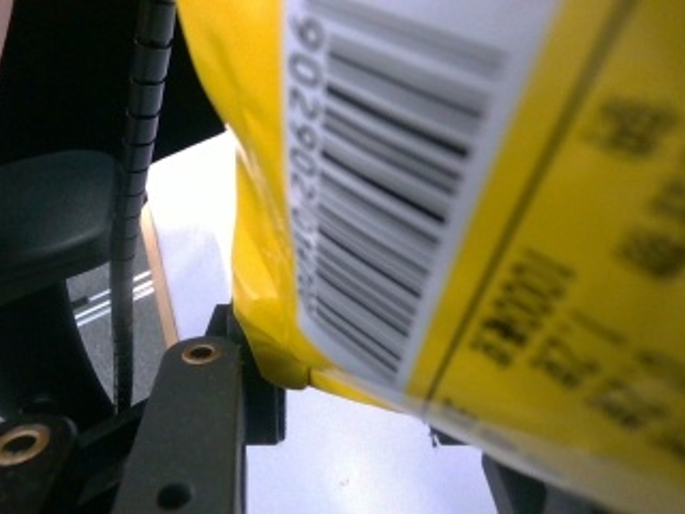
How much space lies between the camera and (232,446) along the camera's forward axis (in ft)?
0.20

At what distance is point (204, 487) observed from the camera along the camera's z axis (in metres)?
0.05

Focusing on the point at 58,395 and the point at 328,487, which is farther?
the point at 58,395

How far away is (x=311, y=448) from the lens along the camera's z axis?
184 millimetres

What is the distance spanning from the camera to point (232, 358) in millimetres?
80

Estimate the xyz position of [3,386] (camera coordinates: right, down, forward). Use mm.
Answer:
(-200, 76, 258)

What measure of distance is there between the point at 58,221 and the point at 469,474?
202 mm

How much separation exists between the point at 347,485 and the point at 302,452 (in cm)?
2.2

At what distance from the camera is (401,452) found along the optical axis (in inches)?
7.00

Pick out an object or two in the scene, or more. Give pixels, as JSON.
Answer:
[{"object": "barcode", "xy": [401, 193]}]

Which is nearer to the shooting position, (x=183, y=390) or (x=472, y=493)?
(x=183, y=390)

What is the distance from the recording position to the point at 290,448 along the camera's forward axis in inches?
7.33

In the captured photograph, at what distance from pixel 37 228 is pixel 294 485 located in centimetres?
15.8

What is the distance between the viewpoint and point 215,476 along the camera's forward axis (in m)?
0.06

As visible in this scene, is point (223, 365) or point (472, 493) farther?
point (472, 493)

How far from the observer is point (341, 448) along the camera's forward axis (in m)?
0.18

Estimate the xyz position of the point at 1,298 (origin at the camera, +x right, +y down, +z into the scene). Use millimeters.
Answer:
(-155, 19, 198)

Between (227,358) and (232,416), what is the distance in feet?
0.05
